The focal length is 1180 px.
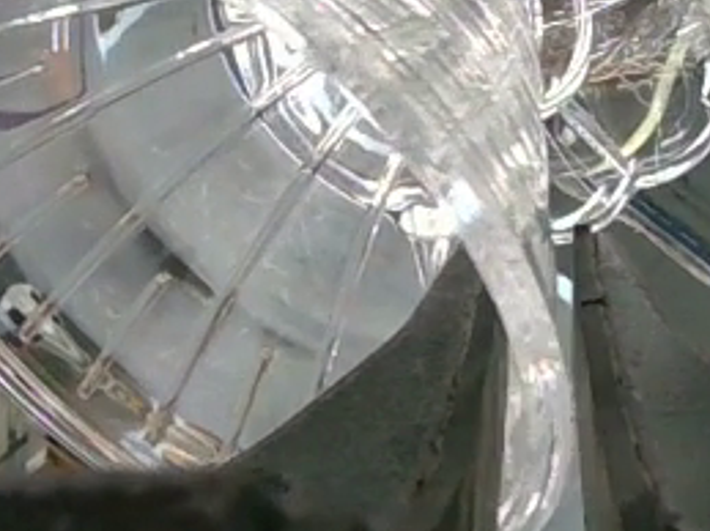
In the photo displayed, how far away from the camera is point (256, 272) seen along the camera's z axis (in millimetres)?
197

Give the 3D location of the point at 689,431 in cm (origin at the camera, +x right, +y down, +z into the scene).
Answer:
(2.4, 1.2, 8.3)

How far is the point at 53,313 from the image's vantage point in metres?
0.19

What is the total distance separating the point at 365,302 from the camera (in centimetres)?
19.4

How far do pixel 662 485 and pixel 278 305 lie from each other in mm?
130

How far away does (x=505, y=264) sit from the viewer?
12.3cm

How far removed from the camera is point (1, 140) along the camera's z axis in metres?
0.18

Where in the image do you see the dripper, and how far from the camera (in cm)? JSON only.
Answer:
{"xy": [193, 113], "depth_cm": 19.1}

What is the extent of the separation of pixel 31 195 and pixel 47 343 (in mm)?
22

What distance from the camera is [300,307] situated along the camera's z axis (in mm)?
197

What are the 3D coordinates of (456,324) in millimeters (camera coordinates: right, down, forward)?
(10, 5, 109)

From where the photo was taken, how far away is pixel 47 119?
183 millimetres

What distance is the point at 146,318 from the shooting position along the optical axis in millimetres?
193
